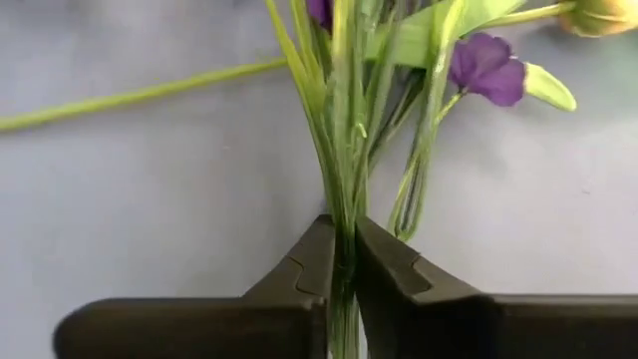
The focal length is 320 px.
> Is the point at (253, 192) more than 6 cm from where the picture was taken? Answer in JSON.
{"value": true}
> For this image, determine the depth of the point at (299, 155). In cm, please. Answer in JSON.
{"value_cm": 14.2}
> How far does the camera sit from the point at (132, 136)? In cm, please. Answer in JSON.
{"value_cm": 14.0}
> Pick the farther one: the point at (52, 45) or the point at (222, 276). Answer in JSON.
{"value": "point at (52, 45)"}
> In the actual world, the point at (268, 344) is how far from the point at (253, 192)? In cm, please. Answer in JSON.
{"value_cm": 10.5}
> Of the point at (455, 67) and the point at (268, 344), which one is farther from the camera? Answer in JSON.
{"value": "point at (455, 67)"}
